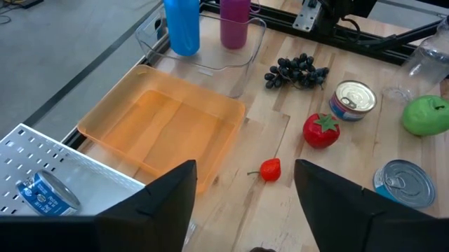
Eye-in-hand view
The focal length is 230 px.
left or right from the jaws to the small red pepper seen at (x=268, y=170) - right
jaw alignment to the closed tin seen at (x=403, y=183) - 29.4 cm to the right; 16.6 cm down
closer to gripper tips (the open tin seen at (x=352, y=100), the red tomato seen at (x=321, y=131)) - the red tomato
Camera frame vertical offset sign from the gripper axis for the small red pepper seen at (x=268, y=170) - down
